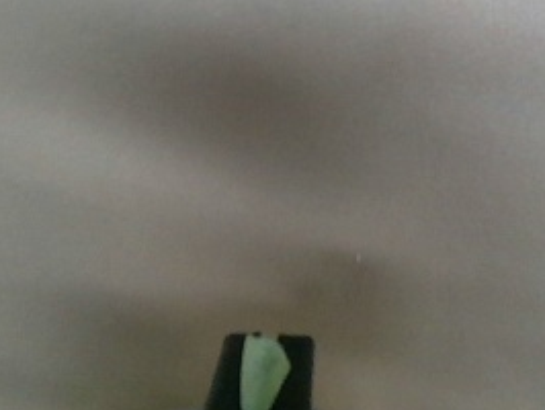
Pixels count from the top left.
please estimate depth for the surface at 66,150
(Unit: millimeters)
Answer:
About 208 mm.
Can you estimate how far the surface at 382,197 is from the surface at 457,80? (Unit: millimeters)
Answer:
About 36 mm.
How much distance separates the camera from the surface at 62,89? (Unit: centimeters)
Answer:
About 20.4 cm.
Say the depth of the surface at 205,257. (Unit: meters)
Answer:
About 0.214 m.
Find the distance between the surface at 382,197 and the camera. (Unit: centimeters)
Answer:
About 20.5 cm.
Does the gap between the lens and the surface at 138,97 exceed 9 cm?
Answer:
Yep.
